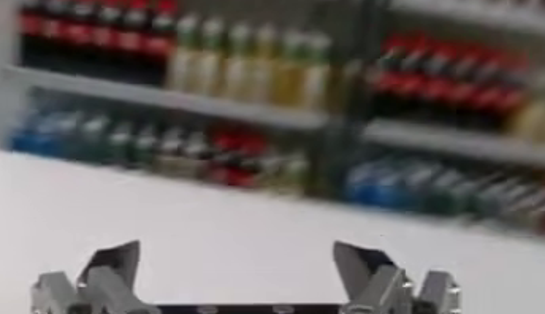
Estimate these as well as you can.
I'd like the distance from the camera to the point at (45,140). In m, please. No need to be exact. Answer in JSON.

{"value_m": 1.38}

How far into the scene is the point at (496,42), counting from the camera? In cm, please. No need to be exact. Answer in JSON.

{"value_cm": 178}

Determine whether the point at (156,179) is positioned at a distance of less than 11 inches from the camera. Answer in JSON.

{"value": false}

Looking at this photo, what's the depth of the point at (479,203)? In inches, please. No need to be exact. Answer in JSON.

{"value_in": 62}

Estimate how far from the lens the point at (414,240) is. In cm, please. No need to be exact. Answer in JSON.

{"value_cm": 61}

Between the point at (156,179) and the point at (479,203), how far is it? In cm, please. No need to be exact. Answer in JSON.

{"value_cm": 121}

